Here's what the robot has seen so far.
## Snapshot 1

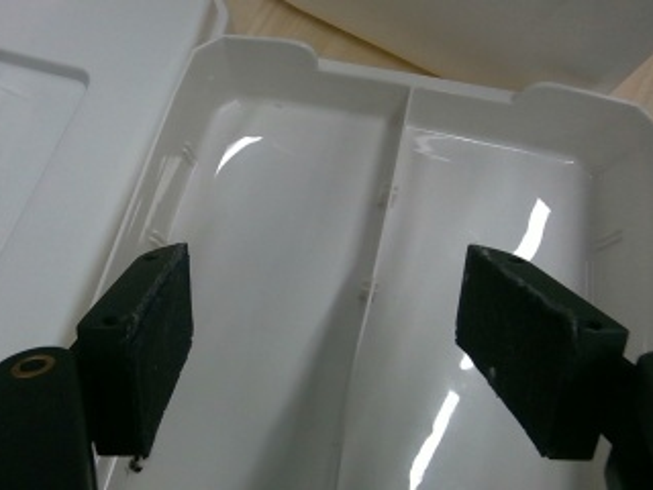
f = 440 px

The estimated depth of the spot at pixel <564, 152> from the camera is one hundred ninety-two millimetres.
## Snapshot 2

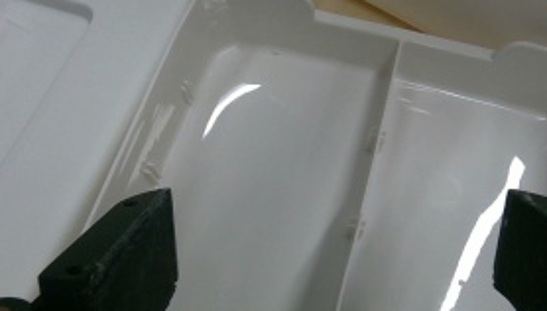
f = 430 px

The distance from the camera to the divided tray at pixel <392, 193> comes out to one hundred seventy-four millimetres.
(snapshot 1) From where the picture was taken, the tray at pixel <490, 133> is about one hundred ninety-two millimetres away.
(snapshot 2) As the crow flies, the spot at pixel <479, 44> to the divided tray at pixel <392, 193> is seventy-seven millimetres.
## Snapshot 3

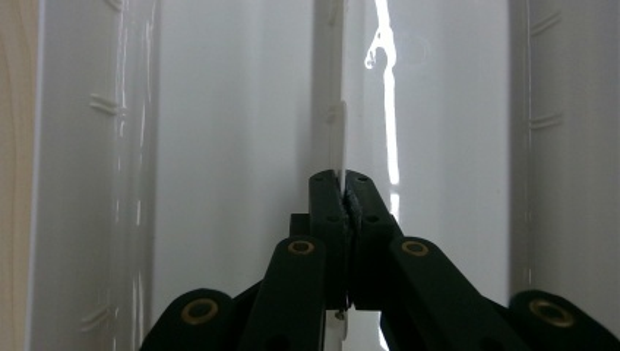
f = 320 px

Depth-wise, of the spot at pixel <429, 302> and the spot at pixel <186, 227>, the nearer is the spot at pixel <429, 302>.
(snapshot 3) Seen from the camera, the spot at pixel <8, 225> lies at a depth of two hundred nineteen millimetres.
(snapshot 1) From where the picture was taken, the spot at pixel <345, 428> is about one hundred fifty-seven millimetres away.
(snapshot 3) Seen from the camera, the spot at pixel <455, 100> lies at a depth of two hundred twelve millimetres.
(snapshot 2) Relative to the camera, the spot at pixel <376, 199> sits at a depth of one hundred seventy-four millimetres.
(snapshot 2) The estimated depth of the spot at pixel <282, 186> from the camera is one hundred seventy-seven millimetres.
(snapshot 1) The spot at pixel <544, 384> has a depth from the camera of seventy-nine millimetres.
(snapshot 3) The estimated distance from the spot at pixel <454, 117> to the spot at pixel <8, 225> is three hundred fifteen millimetres.
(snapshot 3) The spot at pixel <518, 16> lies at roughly two hundred sixteen millimetres from the camera.
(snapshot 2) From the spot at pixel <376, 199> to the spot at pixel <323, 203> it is twenty-two millimetres.
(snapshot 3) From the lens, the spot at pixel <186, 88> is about one hundred ninety-six millimetres away.
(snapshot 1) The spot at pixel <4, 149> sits one hundred fifty-eight millimetres from the camera.
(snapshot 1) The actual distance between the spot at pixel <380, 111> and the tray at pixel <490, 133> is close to forty-seven millimetres.
